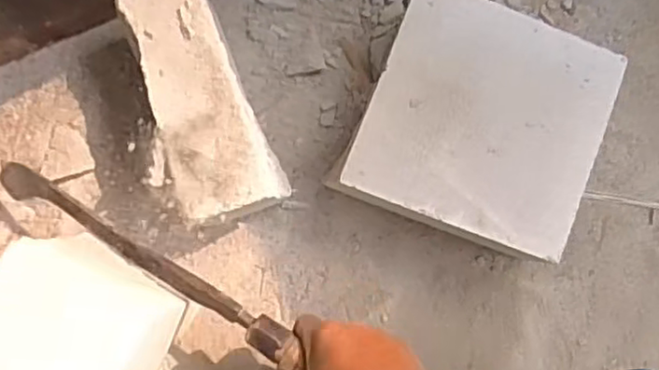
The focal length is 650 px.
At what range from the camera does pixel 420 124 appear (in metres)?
0.549

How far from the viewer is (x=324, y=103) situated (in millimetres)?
648

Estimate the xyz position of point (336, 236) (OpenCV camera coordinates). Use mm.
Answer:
(9, 51, 646)

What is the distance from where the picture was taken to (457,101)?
0.551m

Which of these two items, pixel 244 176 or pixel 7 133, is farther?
pixel 7 133

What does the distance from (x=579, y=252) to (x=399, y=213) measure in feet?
0.629

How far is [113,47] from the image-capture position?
2.148 ft

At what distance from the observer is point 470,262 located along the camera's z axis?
0.638 meters

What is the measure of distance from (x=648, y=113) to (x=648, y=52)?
6.5 centimetres

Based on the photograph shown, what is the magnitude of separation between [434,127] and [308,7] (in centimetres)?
19.9

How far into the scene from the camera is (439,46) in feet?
1.811

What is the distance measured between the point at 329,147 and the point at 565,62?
0.238 metres

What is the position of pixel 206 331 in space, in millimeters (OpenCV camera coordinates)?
(-112, 138, 634)

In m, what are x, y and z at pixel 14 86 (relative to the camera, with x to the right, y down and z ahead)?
(-0.283, -0.090, 0.650)

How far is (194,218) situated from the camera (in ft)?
1.786

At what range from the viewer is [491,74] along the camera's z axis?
0.553 metres

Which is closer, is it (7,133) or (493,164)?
(493,164)

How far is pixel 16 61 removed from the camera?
65.1cm

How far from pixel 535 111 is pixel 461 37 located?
91 mm

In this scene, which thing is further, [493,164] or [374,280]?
[374,280]

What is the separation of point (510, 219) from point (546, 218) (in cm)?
3.2
